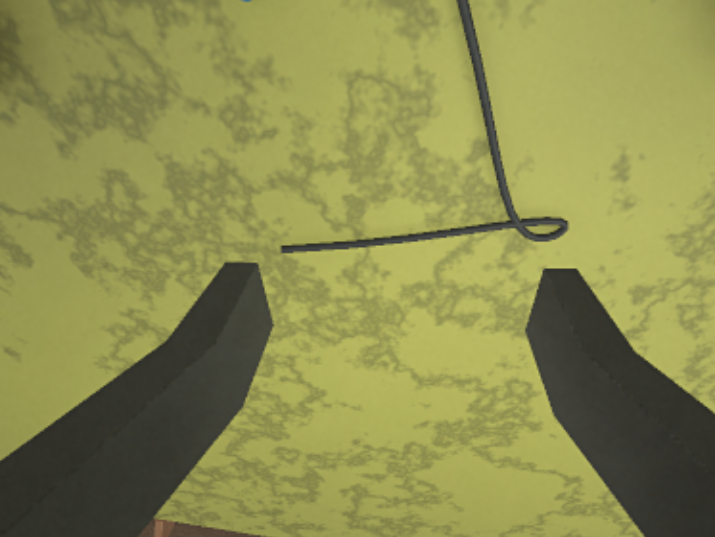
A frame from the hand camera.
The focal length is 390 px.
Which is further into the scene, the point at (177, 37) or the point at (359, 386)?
Between the point at (177, 37) and the point at (359, 386), the one lying at greater depth is the point at (359, 386).

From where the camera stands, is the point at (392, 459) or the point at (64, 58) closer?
Of the point at (392, 459) and the point at (64, 58), nearest the camera position is the point at (64, 58).

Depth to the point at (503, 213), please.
The picture puts the point at (503, 213) at a depth of 20.6 cm.

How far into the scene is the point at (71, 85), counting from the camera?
The camera depth at the point at (71, 85) is 19.1 cm.

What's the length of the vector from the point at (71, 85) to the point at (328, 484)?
A string stretched from the point at (71, 85) to the point at (328, 484) would measure 38.0 cm.

